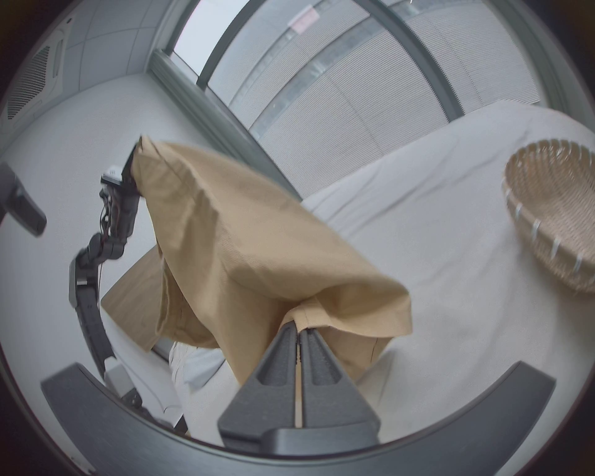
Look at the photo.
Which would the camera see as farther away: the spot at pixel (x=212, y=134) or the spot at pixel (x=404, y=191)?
Out of the spot at pixel (x=212, y=134) and the spot at pixel (x=404, y=191), the one further from the camera is the spot at pixel (x=212, y=134).

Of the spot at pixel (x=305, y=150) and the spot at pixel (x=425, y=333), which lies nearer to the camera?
Between the spot at pixel (x=305, y=150) and the spot at pixel (x=425, y=333), the one more in the foreground is the spot at pixel (x=425, y=333).

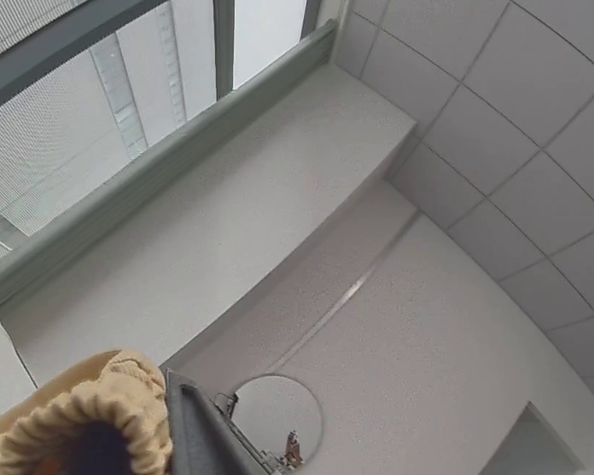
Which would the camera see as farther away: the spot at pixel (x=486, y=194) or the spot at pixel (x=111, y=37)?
Out of the spot at pixel (x=486, y=194) and the spot at pixel (x=111, y=37), the one further from the camera is the spot at pixel (x=486, y=194).

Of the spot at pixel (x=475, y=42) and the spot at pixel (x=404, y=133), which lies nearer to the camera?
Between the spot at pixel (x=475, y=42) and the spot at pixel (x=404, y=133), the one more in the foreground is the spot at pixel (x=475, y=42).

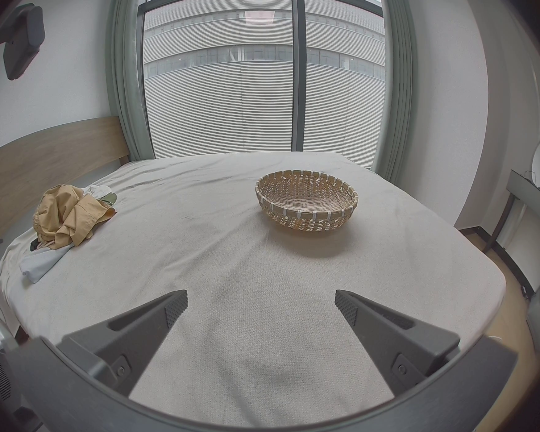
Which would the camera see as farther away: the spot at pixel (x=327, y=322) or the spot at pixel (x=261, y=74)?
Out of the spot at pixel (x=327, y=322) and the spot at pixel (x=261, y=74), the one further from the camera is the spot at pixel (x=261, y=74).

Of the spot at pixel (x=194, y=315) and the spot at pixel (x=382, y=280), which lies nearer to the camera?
Between the spot at pixel (x=194, y=315) and the spot at pixel (x=382, y=280), the one more in the foreground is the spot at pixel (x=194, y=315).

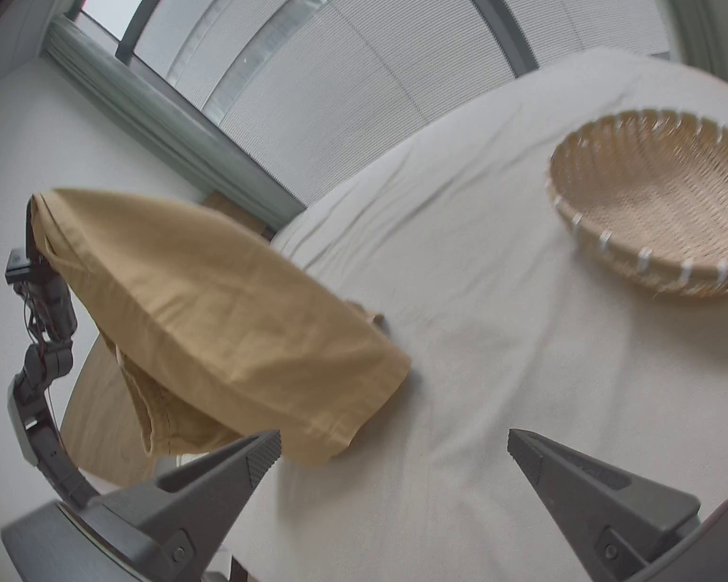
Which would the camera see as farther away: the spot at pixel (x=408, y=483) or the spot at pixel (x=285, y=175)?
Out of the spot at pixel (x=408, y=483) and the spot at pixel (x=285, y=175), the one further from the camera is the spot at pixel (x=285, y=175).

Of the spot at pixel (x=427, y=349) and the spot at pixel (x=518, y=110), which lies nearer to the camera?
Between the spot at pixel (x=427, y=349) and the spot at pixel (x=518, y=110), the one more in the foreground is the spot at pixel (x=427, y=349).

